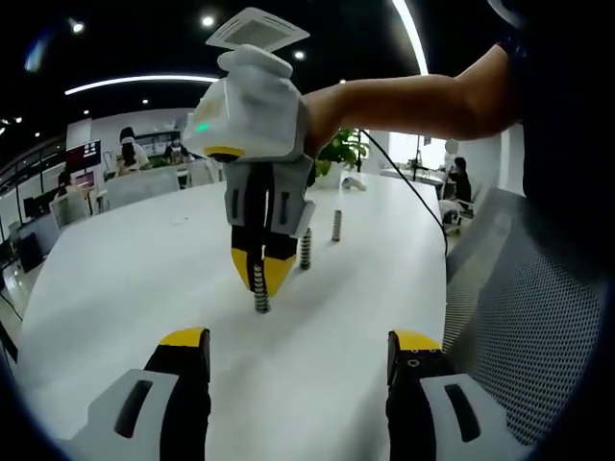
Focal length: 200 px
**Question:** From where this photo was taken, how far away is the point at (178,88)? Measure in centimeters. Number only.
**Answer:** 283.4

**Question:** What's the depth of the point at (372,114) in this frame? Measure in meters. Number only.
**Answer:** 0.169

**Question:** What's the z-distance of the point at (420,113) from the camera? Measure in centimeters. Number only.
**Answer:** 16.2

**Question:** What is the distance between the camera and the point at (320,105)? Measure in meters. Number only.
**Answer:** 0.151

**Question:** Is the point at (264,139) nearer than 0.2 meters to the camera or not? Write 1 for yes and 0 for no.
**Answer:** 1

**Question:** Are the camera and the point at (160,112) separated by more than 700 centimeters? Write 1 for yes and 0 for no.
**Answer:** 0

